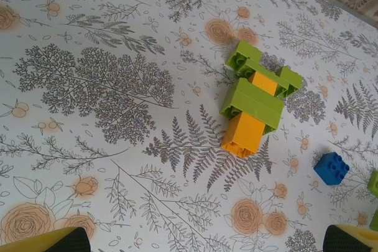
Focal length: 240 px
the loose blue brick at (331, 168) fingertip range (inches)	11
